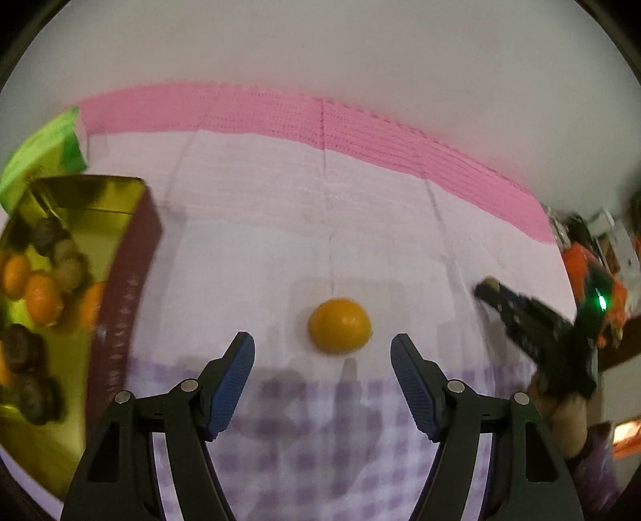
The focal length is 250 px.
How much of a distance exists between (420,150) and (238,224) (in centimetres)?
30.9

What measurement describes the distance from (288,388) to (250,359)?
0.063 metres

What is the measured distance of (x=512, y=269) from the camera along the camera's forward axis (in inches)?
11.23

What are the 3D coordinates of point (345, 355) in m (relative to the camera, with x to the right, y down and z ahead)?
(0.019, 0.063, 0.173)

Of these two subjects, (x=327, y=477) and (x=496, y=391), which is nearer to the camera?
(x=327, y=477)

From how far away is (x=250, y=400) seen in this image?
141mm

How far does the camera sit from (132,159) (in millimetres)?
193

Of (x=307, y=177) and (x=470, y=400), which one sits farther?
(x=307, y=177)

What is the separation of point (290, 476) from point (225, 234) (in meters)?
0.190

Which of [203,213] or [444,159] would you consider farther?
[444,159]

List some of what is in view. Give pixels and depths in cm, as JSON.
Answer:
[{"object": "lone orange", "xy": [339, 326], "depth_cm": 15.1}, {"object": "worktop", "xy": [280, 240], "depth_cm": 20.0}, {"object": "gold tin", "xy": [132, 212], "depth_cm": 12.0}]

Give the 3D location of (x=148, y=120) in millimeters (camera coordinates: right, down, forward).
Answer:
(-229, -199, 223)

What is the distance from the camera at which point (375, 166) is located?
28.1 centimetres

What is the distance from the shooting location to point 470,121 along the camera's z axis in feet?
1.087

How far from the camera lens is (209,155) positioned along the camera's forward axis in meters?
0.220

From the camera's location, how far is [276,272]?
0.612 ft

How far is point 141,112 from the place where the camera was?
0.745ft

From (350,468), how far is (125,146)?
1.284 ft
